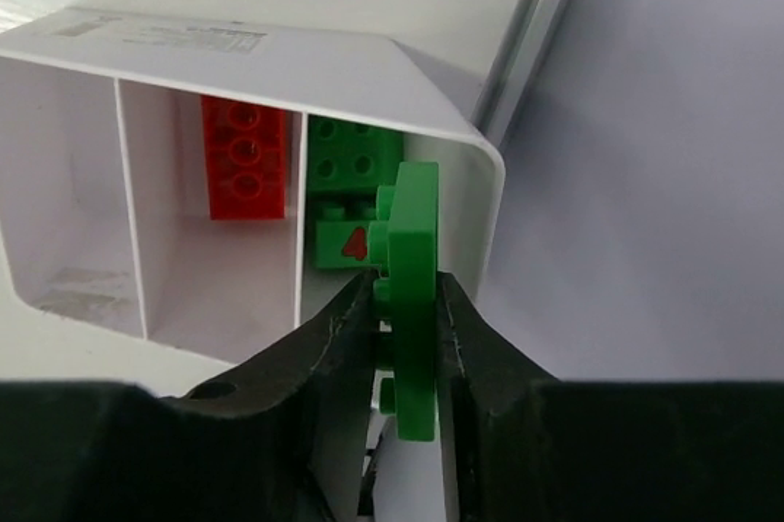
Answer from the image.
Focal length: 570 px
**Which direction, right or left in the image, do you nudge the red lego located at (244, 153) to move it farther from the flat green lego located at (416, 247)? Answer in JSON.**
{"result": "left"}

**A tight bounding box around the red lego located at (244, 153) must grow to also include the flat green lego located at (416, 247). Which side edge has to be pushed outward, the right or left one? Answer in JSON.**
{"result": "right"}

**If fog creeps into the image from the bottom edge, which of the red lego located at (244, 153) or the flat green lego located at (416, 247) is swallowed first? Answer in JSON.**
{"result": "the flat green lego"}

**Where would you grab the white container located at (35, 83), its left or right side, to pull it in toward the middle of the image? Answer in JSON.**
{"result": "right"}

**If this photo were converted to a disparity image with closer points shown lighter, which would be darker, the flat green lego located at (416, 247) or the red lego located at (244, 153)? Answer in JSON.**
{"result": "the red lego"}

